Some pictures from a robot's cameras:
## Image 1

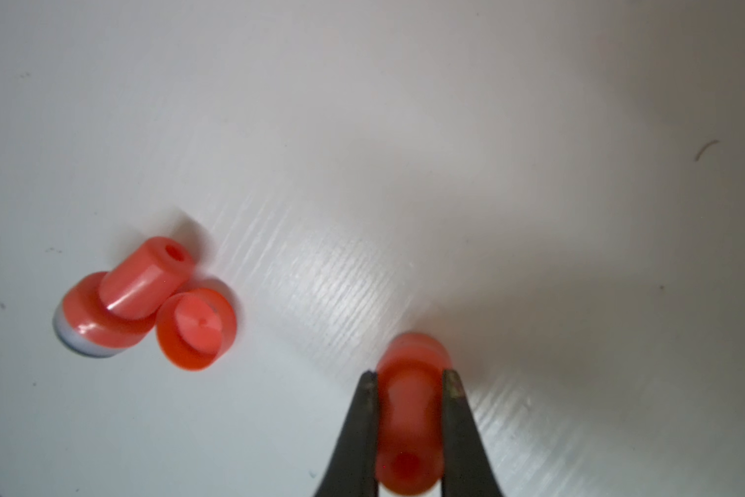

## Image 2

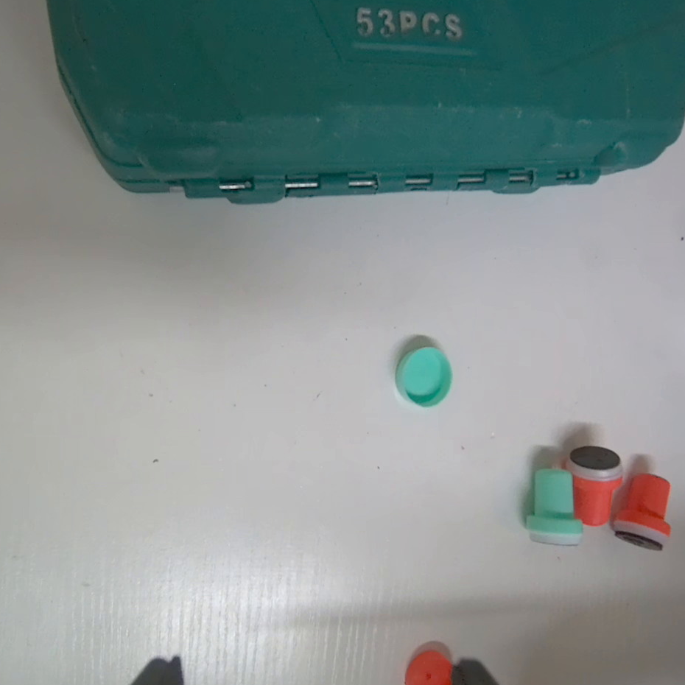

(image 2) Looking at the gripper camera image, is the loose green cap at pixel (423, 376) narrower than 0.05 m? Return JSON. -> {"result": true}
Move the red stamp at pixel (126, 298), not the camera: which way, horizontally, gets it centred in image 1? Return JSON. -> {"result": "right"}
